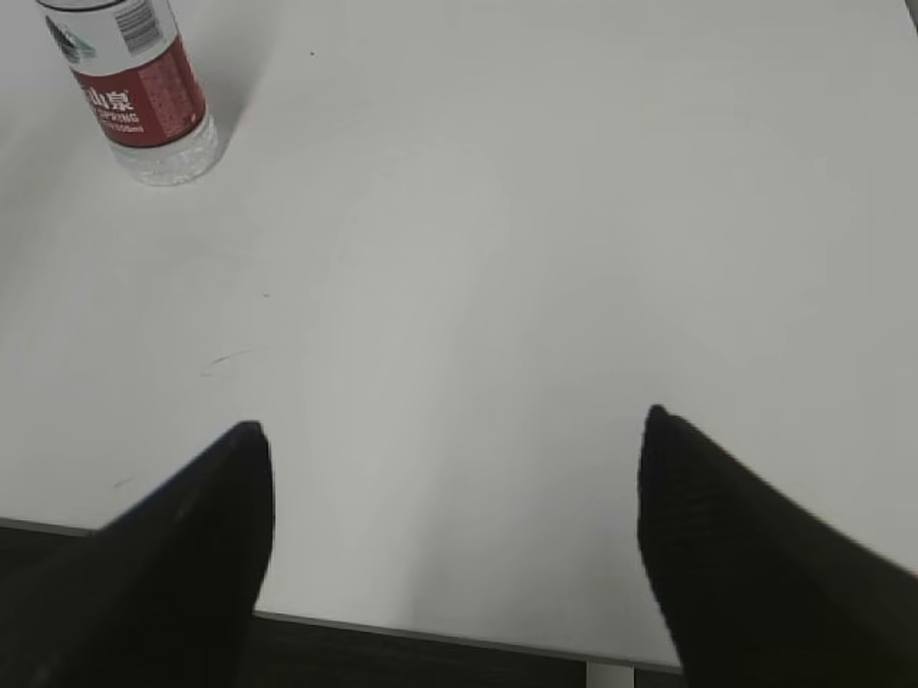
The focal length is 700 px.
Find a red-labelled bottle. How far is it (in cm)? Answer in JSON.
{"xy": [136, 86], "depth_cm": 37.9}
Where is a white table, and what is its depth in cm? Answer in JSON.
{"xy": [544, 228], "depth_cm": 42.7}
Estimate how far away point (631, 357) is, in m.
0.377
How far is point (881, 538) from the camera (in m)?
0.326
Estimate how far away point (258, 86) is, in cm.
49.9
